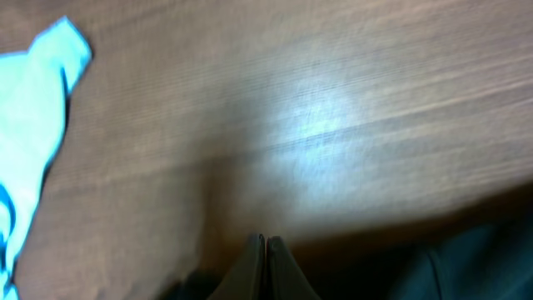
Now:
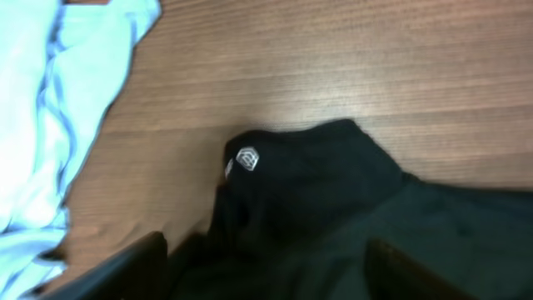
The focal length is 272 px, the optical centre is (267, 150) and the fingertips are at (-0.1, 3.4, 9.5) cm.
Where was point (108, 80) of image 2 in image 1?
[43, 137]
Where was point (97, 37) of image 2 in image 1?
[23, 91]
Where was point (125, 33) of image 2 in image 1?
[54, 83]
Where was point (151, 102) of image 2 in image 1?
[96, 151]
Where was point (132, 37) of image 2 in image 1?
[64, 85]
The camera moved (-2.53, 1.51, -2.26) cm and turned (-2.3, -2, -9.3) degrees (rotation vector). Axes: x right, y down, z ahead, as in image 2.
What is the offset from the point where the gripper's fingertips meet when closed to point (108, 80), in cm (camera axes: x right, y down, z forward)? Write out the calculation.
In image 1: (43, 137)
Lens distortion: small
With the camera's turn undone = (43, 137) rotated by (2.3, 2, 9.3) degrees = (63, 92)
Shift in x = 63 - 108 = -45 px
Pixels from centre = 63 - 267 = -204 px
Depth = (focal length * move right - pixels from centre * move ahead) / shift = (272 * (-2.53) - (-204) * (-2.26)) / (-45) = (-688.16 - 461.04) / (-45) = -1149.2 / (-45) = 25.5 cm
Right of the camera ≈ -15.1 cm
Down from the camera ≈ -6.7 cm
Offset = (right, down, depth) - fingertips = (-15.1, -6.7, 25.5) - (-0.1, 3.4, 9.5) = (-15.0, -10.1, 16.0) cm
Between the fingers? no
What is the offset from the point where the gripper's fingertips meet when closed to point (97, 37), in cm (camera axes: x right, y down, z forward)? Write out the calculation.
In image 1: (23, 91)
Lens distortion: small
With the camera's turn undone = (23, 91) rotated by (2.3, 2, 9.3) degrees = (50, 44)
Shift in x = 50 - 97 = -47 px
Pixels from centre = 50 - 267 = -217 px
Depth = (focal length * move right - pixels from centre * move ahead) / shift = (272 * (-2.53) - (-217) * (-2.26)) / (-47) = (-688.16 - 490.42) / (-47) = -1178.58 / (-47) = 25.1 cm
Right of the camera ≈ -15.9 cm
Down from the camera ≈ -10.6 cm
Offset = (right, down, depth) - fingertips = (-15.9, -10.6, 25.1) - (-0.1, 3.4, 9.5) = (-15.8, -14.0, 15.6) cm
Between the fingers? no
